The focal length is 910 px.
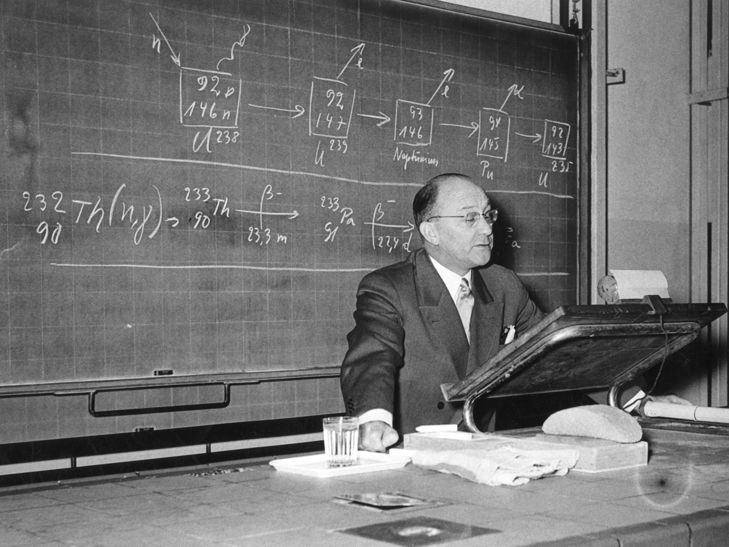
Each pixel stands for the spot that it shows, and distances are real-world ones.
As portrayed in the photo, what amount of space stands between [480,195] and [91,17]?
4.64ft

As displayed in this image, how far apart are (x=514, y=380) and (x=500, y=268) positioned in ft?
3.35

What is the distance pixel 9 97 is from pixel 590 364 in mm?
1946

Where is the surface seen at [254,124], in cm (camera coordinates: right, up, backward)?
(-41, 55, -339)

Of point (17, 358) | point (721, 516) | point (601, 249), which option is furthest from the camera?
point (601, 249)

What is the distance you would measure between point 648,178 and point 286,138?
2.26 meters

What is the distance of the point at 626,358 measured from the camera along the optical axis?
230cm

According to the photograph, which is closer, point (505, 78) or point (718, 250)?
point (505, 78)

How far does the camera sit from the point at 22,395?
9.43 feet

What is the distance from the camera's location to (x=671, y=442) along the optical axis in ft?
7.17

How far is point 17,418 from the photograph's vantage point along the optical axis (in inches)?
114

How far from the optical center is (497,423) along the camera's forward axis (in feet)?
13.8

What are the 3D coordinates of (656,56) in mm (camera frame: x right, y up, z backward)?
(1569, 1163, -4908)

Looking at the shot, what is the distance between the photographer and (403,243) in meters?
3.80

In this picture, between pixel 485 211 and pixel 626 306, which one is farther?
pixel 485 211

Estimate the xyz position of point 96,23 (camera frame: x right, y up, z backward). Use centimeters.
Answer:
(-89, 83, -305)

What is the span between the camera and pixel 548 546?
46.0 inches

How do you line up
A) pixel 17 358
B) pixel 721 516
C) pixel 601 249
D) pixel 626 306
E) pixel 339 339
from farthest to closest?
pixel 601 249
pixel 339 339
pixel 17 358
pixel 626 306
pixel 721 516

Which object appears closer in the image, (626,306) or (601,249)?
(626,306)

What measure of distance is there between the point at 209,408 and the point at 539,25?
2.39m

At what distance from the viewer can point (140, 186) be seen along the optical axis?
3.13 m

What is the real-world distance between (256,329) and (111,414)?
1.99ft

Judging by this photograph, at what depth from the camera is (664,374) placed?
16.4ft
